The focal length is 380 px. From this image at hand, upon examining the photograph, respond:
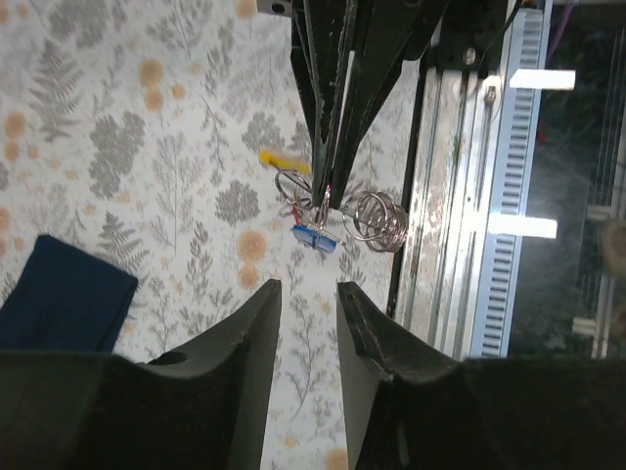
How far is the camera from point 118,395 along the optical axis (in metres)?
0.03

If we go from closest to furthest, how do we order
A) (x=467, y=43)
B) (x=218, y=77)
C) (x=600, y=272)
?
(x=600, y=272) < (x=467, y=43) < (x=218, y=77)

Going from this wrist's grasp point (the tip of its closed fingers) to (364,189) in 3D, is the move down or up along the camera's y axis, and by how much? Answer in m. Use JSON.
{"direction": "up", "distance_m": 0.081}

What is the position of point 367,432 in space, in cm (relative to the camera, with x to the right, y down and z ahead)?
(0.9, 3.3, 6.5)

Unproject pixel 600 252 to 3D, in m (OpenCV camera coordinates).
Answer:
(0.313, 0.013, 0.414)

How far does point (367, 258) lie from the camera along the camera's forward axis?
18.29 inches

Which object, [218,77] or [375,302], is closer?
[375,302]

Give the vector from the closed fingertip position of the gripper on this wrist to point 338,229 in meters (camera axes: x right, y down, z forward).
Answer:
(0.033, -0.032, 0.321)

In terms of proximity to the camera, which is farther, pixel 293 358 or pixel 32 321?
pixel 32 321

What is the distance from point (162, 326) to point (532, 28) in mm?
589

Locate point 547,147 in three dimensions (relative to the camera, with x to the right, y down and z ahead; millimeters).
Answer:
(263, -105, 427)

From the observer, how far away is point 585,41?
1.388ft

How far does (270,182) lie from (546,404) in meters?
0.47

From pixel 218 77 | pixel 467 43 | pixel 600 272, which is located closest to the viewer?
pixel 600 272

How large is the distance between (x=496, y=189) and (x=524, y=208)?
37 millimetres

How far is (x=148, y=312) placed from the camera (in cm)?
51.9

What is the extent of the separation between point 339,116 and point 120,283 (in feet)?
1.55

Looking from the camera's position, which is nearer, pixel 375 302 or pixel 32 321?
pixel 375 302

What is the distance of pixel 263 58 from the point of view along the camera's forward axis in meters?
0.50

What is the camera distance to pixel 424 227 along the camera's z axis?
0.45 meters

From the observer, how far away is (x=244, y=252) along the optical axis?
0.49 m

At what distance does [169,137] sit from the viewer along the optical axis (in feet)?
1.71

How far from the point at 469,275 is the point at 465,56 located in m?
0.26

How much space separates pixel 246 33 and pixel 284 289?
342 mm

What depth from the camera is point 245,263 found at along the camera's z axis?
494mm

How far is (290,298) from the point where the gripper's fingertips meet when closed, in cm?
33.8

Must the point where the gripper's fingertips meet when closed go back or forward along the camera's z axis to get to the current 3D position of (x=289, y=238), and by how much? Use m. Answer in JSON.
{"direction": "forward", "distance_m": 0.335}
